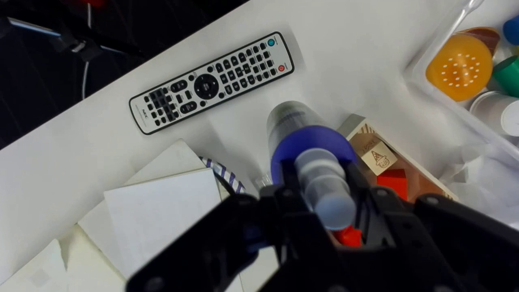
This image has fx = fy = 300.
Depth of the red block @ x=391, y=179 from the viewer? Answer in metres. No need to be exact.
Around 0.35 metres.
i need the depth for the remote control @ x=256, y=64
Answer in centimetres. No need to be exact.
It's 35 centimetres away.
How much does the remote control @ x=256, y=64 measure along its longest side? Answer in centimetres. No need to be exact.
Around 20 centimetres long.
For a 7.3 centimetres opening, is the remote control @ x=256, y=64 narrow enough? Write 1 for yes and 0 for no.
1
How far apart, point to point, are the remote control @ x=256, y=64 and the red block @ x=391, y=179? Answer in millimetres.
It comes to 208 millimetres.
